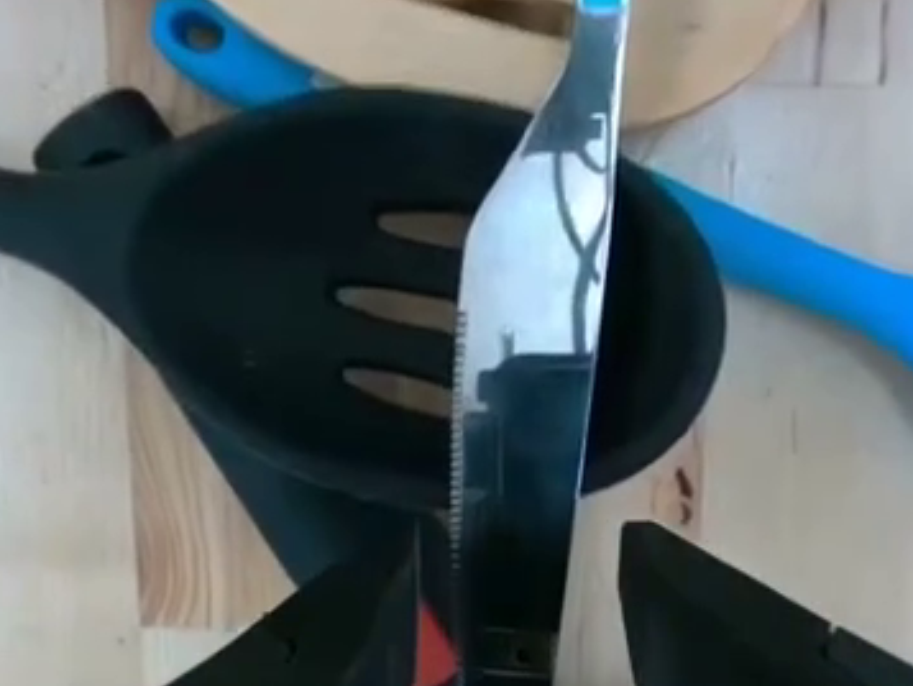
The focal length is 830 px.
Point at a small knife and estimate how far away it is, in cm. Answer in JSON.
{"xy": [520, 382], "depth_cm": 9.6}
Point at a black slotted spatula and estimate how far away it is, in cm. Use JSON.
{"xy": [395, 293], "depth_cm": 12.7}
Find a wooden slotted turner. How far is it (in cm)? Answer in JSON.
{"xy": [494, 1], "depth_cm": 12.6}
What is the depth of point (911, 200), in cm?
13.8
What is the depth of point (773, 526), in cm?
14.8
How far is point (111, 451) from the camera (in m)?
0.155
